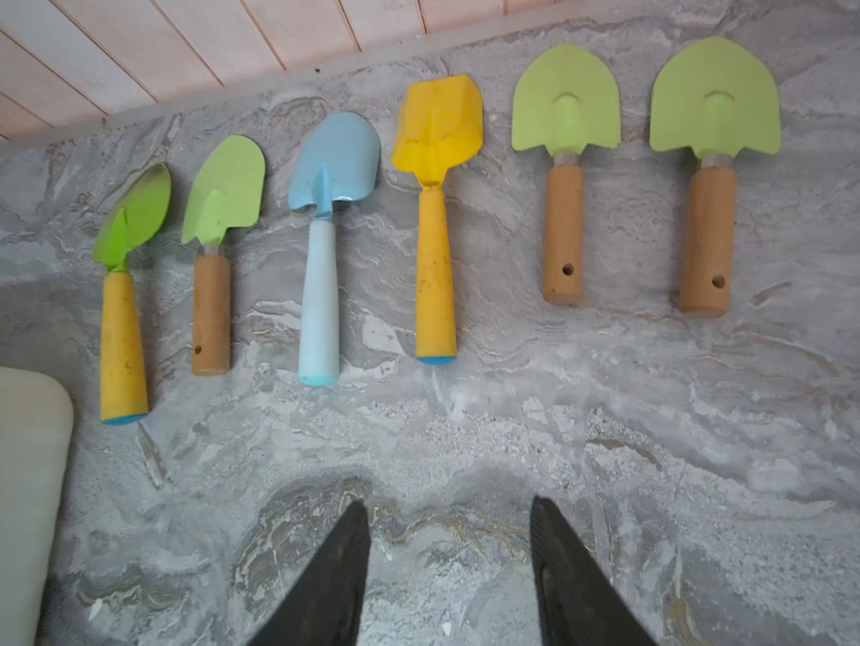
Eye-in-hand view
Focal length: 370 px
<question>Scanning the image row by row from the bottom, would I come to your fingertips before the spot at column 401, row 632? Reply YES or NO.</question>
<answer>NO.</answer>
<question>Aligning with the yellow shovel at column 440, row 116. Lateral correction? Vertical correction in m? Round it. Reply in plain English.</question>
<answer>Go 0.01 metres left and 0.09 metres up.</answer>
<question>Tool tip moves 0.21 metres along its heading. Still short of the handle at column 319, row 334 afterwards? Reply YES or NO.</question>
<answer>NO.</answer>
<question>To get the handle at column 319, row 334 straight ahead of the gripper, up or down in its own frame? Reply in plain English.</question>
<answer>It's down in the gripper's frame.</answer>
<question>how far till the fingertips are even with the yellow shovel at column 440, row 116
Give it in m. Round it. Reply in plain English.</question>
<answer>About 0.22 metres, forward only.</answer>
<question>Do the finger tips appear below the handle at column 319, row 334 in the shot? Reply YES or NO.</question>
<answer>YES.</answer>
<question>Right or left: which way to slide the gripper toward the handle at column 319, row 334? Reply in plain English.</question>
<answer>Left!</answer>
